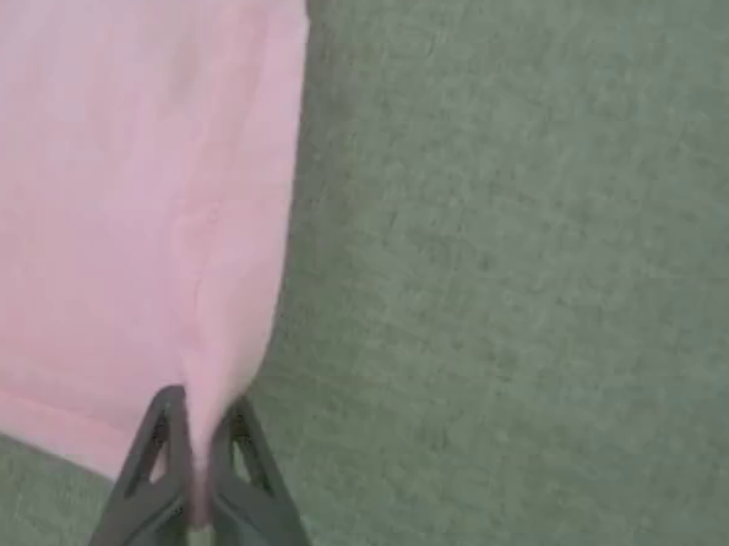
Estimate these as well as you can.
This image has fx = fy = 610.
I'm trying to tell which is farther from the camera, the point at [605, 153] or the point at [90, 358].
the point at [605, 153]
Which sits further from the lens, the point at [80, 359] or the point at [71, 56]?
the point at [71, 56]
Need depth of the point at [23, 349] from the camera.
121 mm
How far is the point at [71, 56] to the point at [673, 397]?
156 mm
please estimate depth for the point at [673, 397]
143 mm
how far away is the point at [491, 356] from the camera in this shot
140 mm
